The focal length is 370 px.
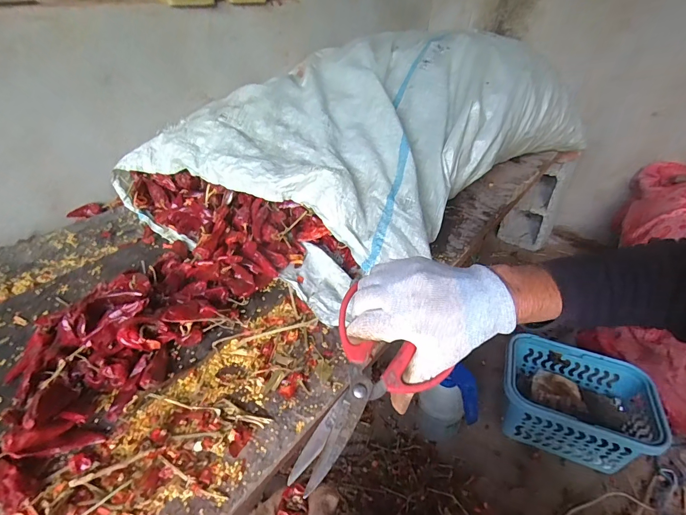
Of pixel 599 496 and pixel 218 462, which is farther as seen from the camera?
pixel 599 496

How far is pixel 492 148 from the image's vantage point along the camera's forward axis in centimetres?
87.2

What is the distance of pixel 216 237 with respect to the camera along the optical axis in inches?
25.99

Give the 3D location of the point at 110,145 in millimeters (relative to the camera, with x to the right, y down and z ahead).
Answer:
(-515, -248, 826)

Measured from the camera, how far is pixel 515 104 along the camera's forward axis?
0.907 meters

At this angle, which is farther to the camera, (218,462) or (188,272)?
(188,272)

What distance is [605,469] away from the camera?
851mm

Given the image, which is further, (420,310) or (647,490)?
(647,490)

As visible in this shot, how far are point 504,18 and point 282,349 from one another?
67.01 inches

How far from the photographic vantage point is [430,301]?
27.3cm

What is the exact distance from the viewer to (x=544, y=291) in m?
0.306

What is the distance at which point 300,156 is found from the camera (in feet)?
2.576

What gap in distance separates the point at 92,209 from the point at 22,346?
1.382 ft

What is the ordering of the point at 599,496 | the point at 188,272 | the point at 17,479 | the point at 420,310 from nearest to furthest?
the point at 420,310
the point at 17,479
the point at 188,272
the point at 599,496

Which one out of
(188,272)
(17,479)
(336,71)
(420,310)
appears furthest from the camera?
(336,71)

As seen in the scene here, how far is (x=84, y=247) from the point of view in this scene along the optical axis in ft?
2.471

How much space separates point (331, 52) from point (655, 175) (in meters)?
1.273

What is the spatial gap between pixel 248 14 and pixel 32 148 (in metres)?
0.599

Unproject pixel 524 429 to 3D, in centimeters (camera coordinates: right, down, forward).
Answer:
(43.2, 40.9, 88.5)

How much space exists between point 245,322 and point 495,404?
2.358 ft

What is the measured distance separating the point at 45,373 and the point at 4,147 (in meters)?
0.485

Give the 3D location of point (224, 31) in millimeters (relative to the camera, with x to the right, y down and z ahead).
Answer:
(-301, -571, 941)

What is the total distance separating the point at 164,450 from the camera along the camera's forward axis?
0.438 meters
